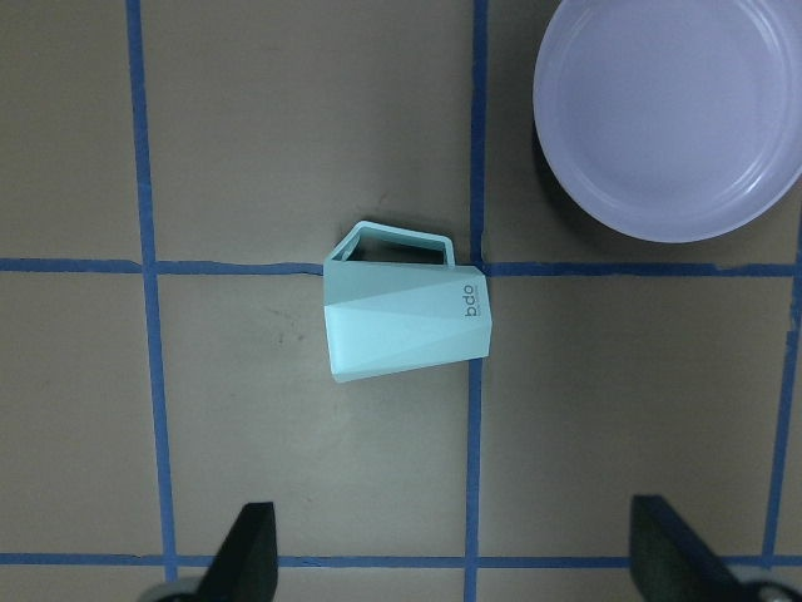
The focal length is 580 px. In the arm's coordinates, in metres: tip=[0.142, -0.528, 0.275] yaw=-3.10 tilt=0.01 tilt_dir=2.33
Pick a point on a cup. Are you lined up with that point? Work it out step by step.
Cup: pixel (401, 331)
Spot straight below the gripper: (423, 352)
Error right in the picture ≈ -0.013 m
Error up in the picture ≈ 0.015 m
Picture right, in the arm's axes = (cos(yaw), sin(yaw)) = (cos(-3.10), sin(-3.10)) = (-0.999, -0.042)
Picture up, in the arm's axes = (-sin(yaw), cos(yaw)) = (0.042, -0.999)
Move = error right × picture right + error up × picture up = -0.013 × (-0.999, -0.042) + 0.015 × (0.042, -0.999) = (0.014, -0.014) m
Target = tip + move = (0.142, -0.528) + (0.014, -0.014) = (0.156, -0.542) m
Length of the move = √(0.014² + (-0.014)²) = 0.01980 m
Lined up (within 0.02 m)? 0.01980 < 0.02, so yes
